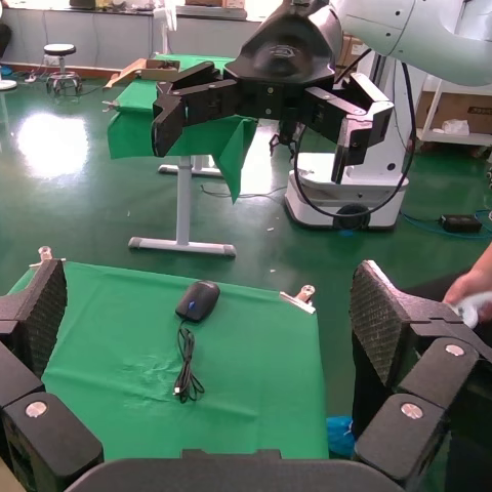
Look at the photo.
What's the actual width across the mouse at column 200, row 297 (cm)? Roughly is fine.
I'd estimate 6 cm.

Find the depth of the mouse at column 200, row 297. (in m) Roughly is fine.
0.85 m from the camera.

